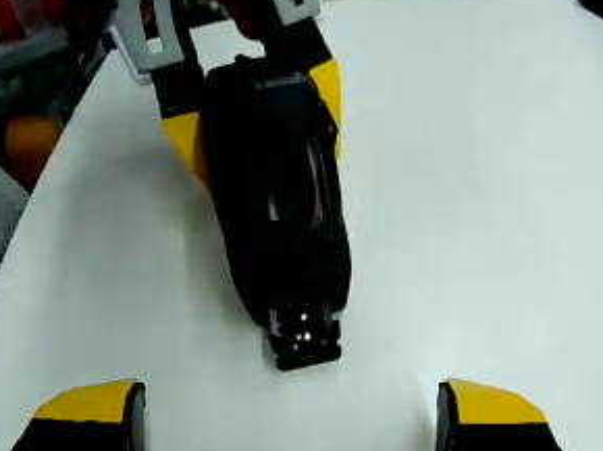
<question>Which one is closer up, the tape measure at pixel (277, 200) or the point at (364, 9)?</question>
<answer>tape measure at pixel (277, 200)</answer>
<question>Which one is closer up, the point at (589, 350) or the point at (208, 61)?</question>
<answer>point at (589, 350)</answer>
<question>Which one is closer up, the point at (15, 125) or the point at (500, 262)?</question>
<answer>point at (500, 262)</answer>
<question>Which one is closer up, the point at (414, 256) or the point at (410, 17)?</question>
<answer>point at (414, 256)</answer>
